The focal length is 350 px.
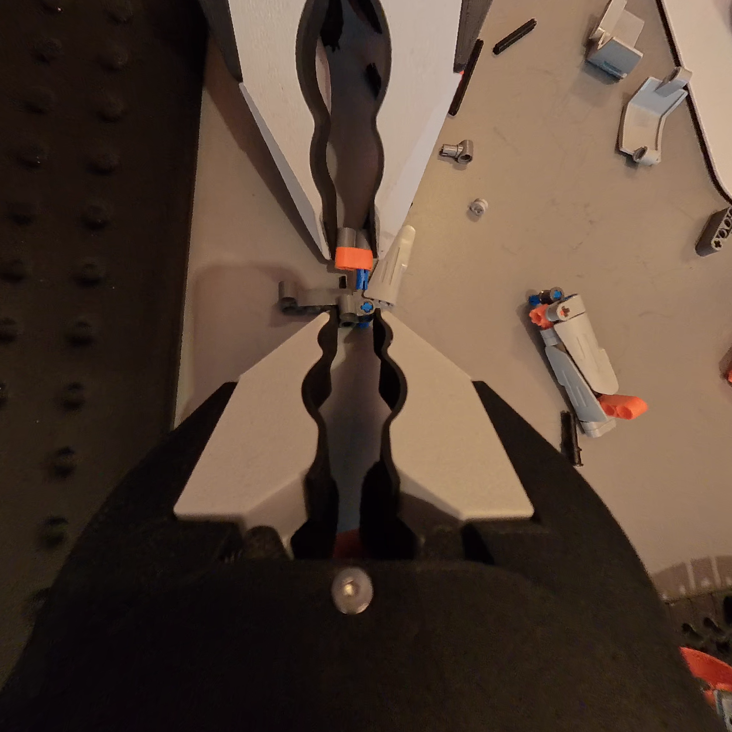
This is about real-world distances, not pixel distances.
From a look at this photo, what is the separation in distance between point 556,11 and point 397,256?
0.608 feet

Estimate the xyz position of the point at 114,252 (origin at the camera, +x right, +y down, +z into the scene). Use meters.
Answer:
(-0.093, -0.042, 0.124)

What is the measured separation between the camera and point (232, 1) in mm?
92

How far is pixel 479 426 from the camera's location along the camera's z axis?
83 mm

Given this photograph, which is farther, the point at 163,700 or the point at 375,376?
the point at 375,376

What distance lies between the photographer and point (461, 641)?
4.7 centimetres

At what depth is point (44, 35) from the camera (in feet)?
0.408

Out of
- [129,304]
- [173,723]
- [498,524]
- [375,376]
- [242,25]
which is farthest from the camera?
[375,376]

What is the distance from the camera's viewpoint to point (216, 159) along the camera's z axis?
0.504 ft

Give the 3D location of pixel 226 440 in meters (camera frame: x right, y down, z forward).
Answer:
(-0.031, 0.016, 0.077)

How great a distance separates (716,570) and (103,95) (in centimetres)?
34.1

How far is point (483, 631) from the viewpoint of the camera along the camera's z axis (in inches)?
1.89

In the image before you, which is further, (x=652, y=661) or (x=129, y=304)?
(x=129, y=304)

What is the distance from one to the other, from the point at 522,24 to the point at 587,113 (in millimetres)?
62

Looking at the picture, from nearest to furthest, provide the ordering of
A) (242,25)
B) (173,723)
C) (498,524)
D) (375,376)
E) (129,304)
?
(173,723) < (498,524) < (242,25) < (129,304) < (375,376)

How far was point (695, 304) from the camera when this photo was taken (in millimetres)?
193

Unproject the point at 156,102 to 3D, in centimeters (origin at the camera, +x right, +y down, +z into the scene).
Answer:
(-8.5, -10.6, 13.3)

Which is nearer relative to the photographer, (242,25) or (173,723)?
(173,723)

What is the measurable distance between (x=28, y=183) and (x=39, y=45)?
0.056 meters

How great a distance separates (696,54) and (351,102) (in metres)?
0.214

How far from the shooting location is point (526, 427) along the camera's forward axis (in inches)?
3.27

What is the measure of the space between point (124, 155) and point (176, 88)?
39 millimetres

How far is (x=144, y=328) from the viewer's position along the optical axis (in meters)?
0.128
